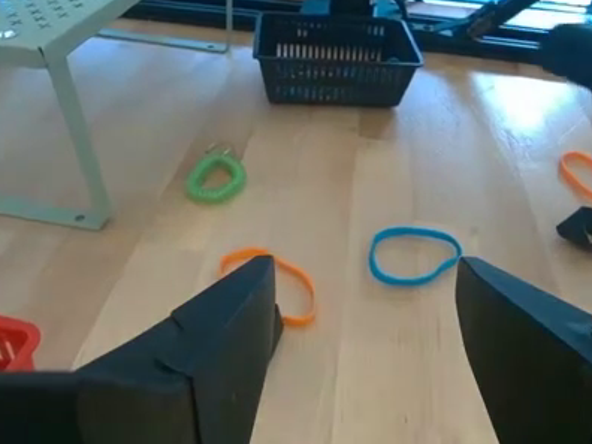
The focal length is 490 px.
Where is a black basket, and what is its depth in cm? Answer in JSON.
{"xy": [340, 62], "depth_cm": 43.1}
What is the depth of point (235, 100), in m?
0.47
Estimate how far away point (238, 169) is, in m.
0.38
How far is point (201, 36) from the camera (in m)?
0.57
